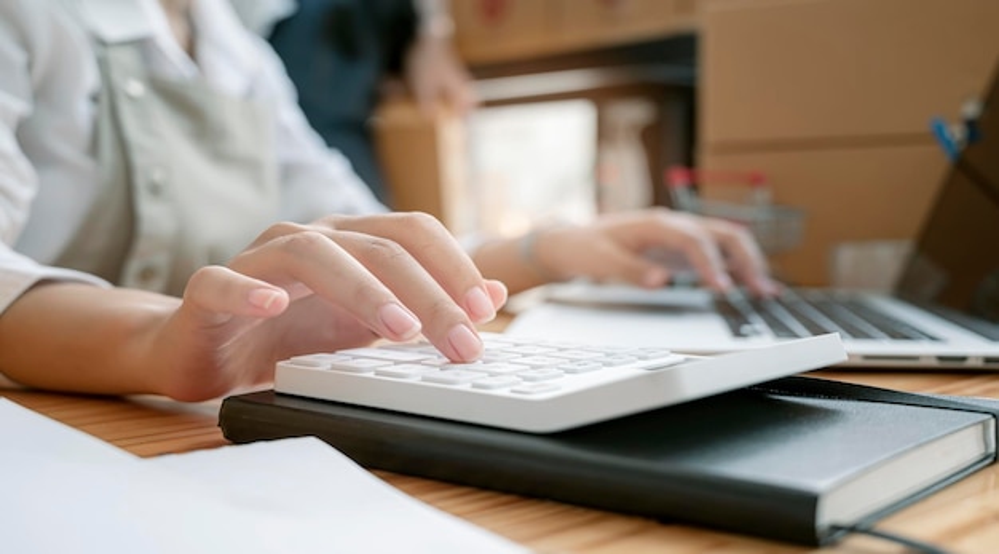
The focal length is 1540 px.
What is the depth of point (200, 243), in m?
0.85
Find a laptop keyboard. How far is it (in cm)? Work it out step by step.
Location: (813, 316)
Edges: (717, 308), (937, 339)
Size in pixels = sqrt((937 - 717)**2 + (339 - 308)**2) = 222 px
Physical size ~ 12.0 cm
Depth = focal length * physical size / size in pixels = 1540 * 12.0 / 222 = 83.2 cm
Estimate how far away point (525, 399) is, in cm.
50.3
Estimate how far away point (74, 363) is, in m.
0.65
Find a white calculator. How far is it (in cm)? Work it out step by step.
Location: (538, 377)
Edges: (275, 387), (845, 358)
Size in pixels = sqrt((845 - 275)**2 + (387 - 358)**2) = 571 px
Physical size ~ 19.5 cm
Depth = focal length * physical size / size in pixels = 1540 * 19.5 / 571 = 52.6 cm
